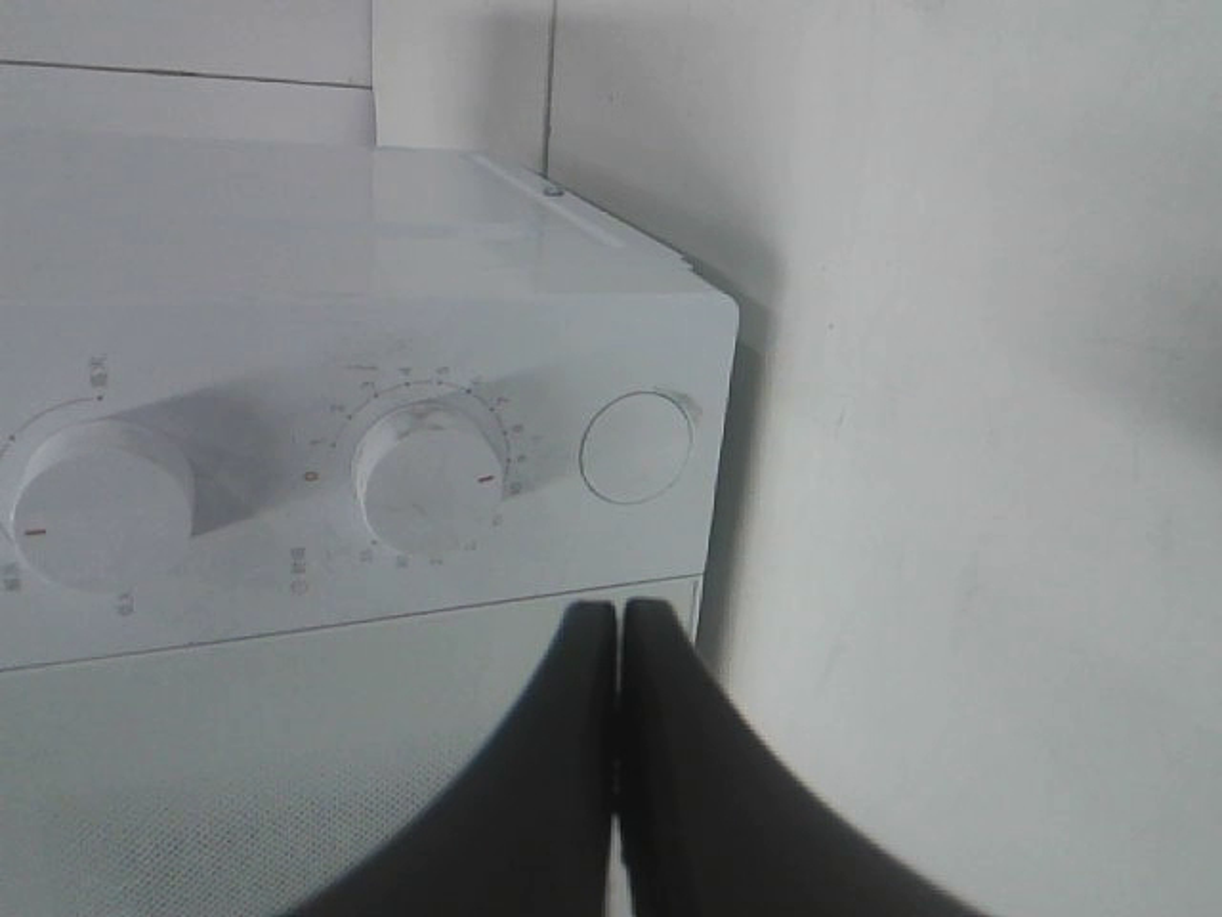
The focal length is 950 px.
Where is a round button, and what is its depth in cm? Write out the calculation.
Position in the image: (634, 449)
Endpoints: (608, 500), (661, 396)
Apparent size = √((661 - 608)² + (500 - 396)²) = 117 px
Physical size ≈ 3.5 cm
Distance from the camera = focal length · physical size / apparent size = 950 · 3.5 / 117 = 28.4 cm
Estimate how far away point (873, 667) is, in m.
0.250
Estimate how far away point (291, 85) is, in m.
0.927
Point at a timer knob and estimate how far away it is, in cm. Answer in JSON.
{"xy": [430, 480], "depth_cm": 24.2}
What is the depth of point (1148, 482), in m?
0.170
